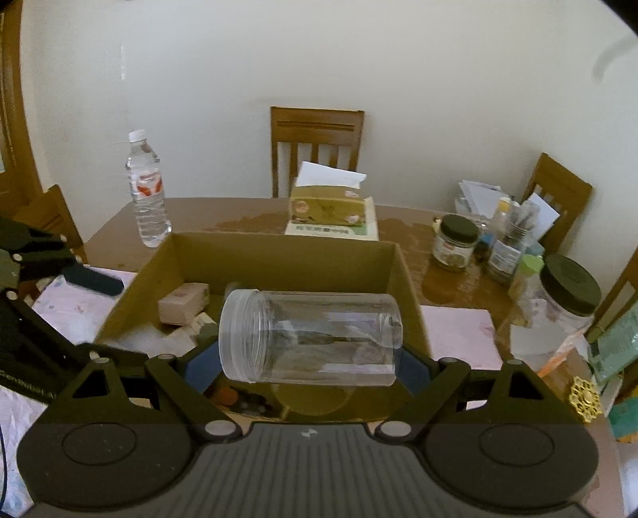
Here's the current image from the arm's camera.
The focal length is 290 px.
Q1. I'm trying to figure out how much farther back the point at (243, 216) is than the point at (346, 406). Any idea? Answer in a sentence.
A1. Depth difference is 0.31m.

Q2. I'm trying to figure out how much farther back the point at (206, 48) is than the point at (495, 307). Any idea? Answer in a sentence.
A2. Depth difference is 0.51m.

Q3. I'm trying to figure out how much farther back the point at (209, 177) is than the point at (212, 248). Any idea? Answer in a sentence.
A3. Depth difference is 0.94m.

